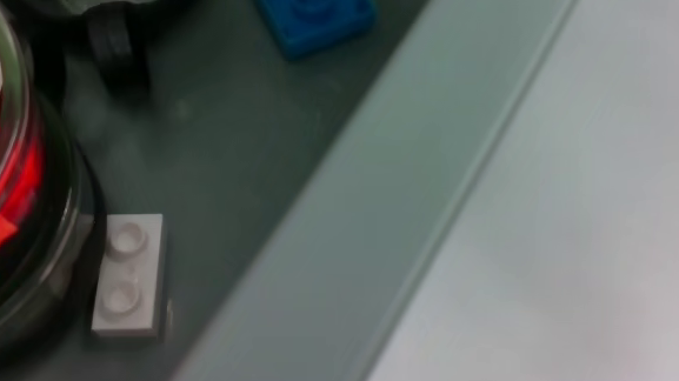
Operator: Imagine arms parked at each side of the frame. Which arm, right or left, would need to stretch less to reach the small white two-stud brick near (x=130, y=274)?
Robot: Left
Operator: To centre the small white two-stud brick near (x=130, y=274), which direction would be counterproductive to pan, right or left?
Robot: Right
